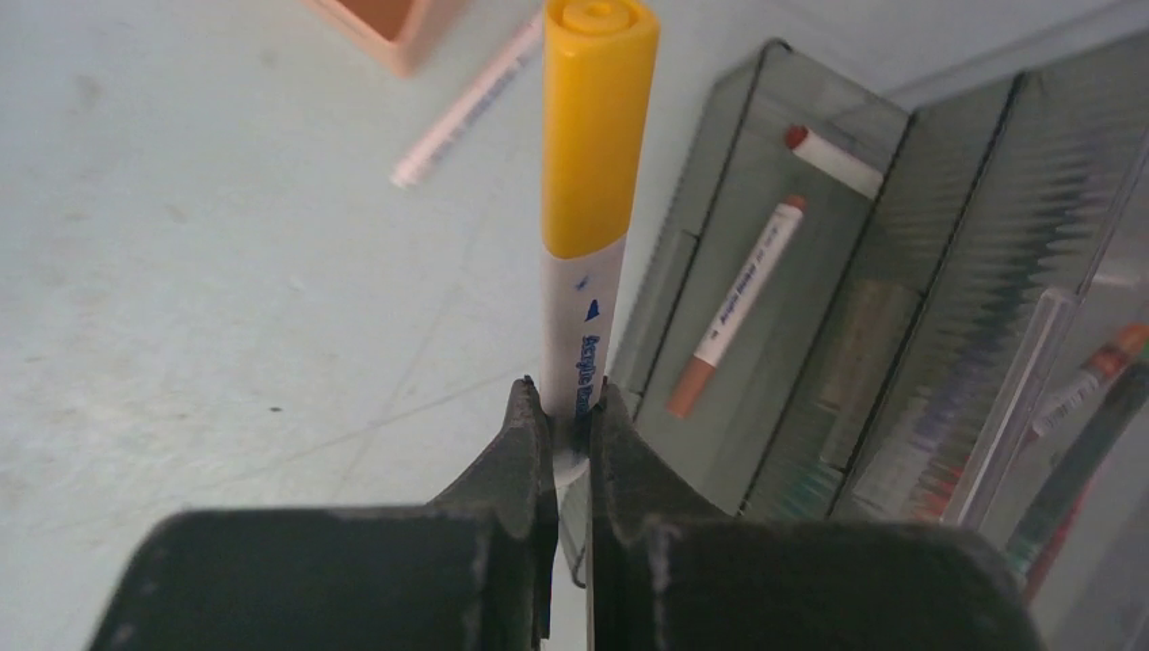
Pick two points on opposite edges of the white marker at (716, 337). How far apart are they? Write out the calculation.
Actual size: about 12.3 cm
Opposite edges: (673, 414), (798, 197)
Size in the image = sqrt((798 - 673)^2 + (414 - 197)^2) = 250 px
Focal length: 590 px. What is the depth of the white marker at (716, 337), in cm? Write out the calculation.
Depth = focal length * actual size / size in the image = 590 * 12.3 / 250 = 29.0 cm
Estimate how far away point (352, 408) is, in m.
0.273
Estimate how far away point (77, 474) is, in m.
0.253
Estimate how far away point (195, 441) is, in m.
0.261
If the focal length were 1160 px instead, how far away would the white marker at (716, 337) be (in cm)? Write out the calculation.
Depth = focal length * actual size / size in the image = 1160 * 12.3 / 250 = 57.1 cm
